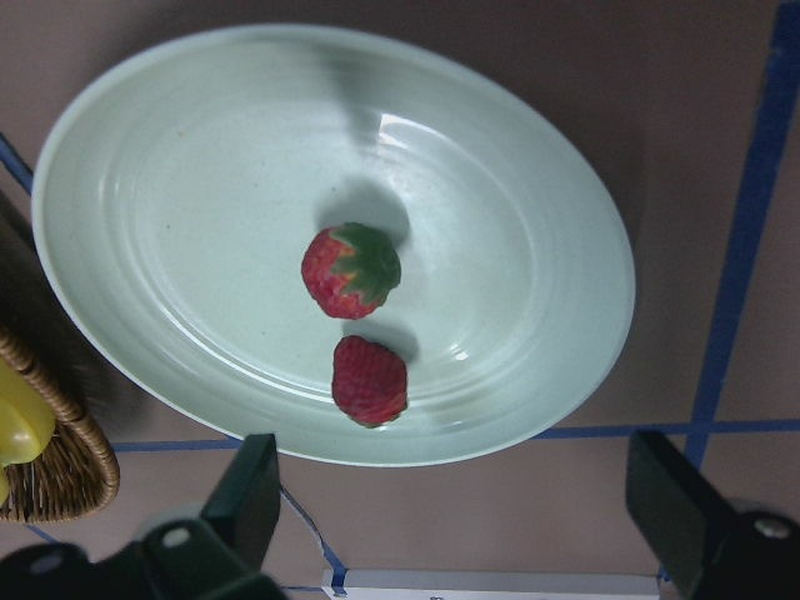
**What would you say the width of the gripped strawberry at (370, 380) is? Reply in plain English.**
About 2.9 cm.

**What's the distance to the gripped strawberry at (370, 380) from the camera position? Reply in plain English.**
Maybe 22.9 cm.

